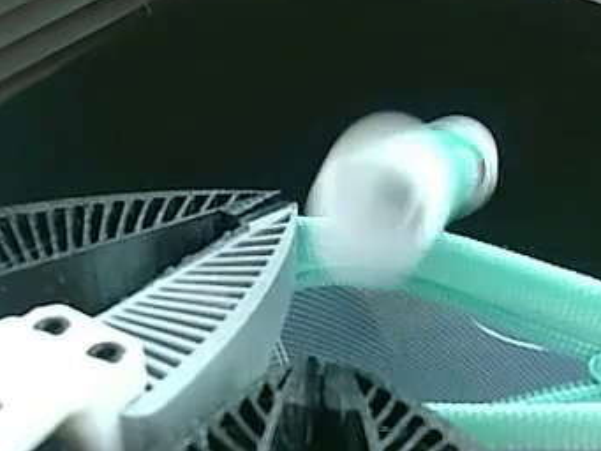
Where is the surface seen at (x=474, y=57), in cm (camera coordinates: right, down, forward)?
(12.7, -12.2, 57.6)

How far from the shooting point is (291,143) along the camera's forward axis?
22.30 inches

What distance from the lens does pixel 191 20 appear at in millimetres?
718

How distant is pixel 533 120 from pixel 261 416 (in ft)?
1.437

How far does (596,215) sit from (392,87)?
0.192 metres

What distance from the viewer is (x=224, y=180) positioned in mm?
556

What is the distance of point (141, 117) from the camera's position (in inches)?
24.96

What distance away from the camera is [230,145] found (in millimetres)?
583

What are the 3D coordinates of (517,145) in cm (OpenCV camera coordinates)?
(13.9, -5.1, 50.4)

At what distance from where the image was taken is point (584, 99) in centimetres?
51.4

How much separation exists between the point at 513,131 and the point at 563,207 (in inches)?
3.06

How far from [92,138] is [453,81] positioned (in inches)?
11.00

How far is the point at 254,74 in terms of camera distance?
635 mm

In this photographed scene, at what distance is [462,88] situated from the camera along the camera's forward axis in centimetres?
55.5

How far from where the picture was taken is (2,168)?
24.45 inches

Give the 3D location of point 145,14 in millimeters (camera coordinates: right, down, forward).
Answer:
(-136, -186, 724)
